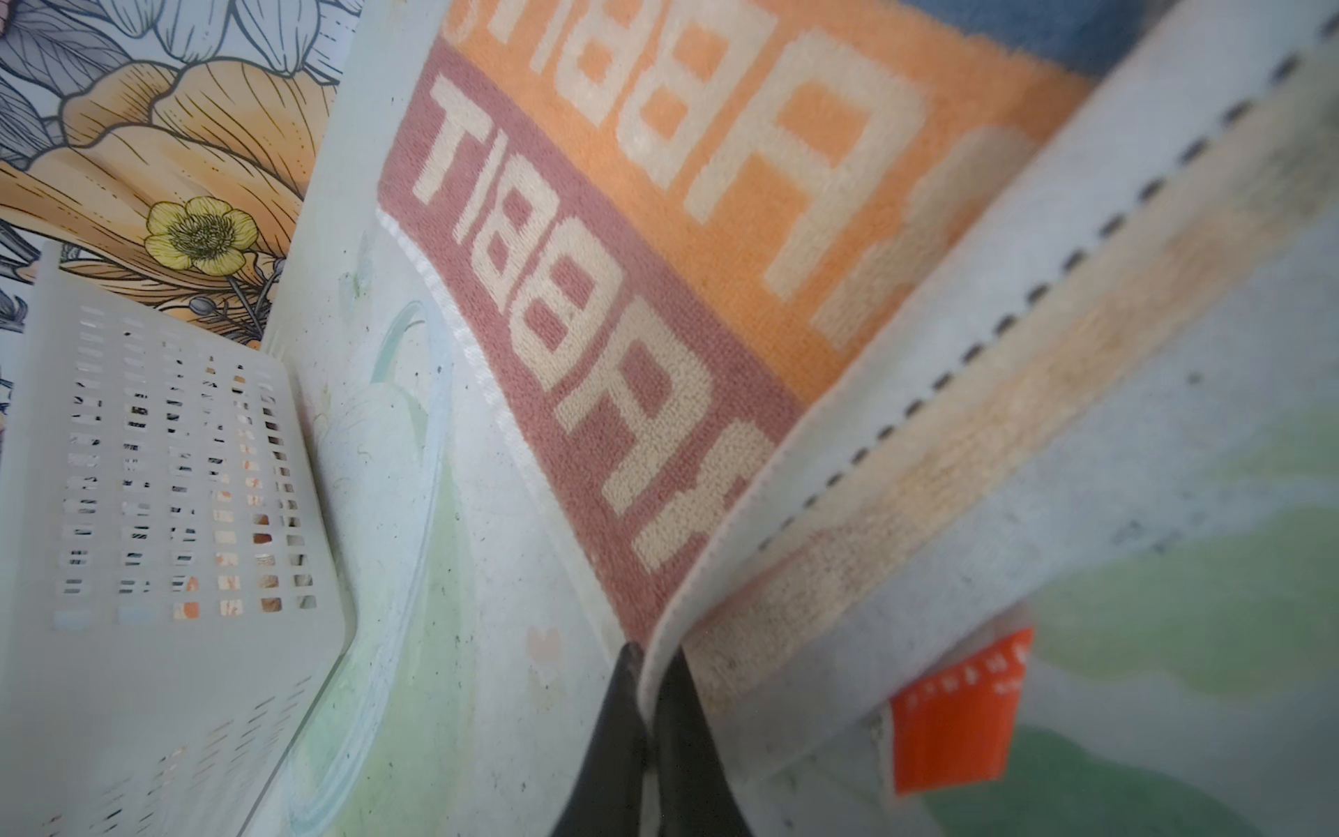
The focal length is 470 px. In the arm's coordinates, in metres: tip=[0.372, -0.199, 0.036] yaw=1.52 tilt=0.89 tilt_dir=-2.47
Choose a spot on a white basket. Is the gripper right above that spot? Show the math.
White basket: at (174, 623)
Spot straight below the gripper: (705, 646)
Offset right in the image ≈ -0.178 m
Offset up in the image ≈ -0.010 m (as if seen from straight overhead; perspective puts the point's pixel above the landing spot)
Image right, in the arm's axes = (cos(yaw), sin(yaw)) = (cos(1.52), sin(1.52)) = (0.051, 0.999)
Image up, in the arm's axes = (-sin(yaw), cos(yaw)) = (-0.999, 0.051)
Move = offset right × image right + offset up × image up = -0.178 × (0.051, 0.999) + (-0.010) × (-0.999, 0.051) = (0.001, -0.178) m
New position = tip + move = (0.372, -0.199) + (0.001, -0.178) = (0.373, -0.377) m
Length of the move = √(0.001² + (-0.178)²) = 0.178 m
Lined up (within 0.02 m)? 0.178 ≥ 0.02, so no
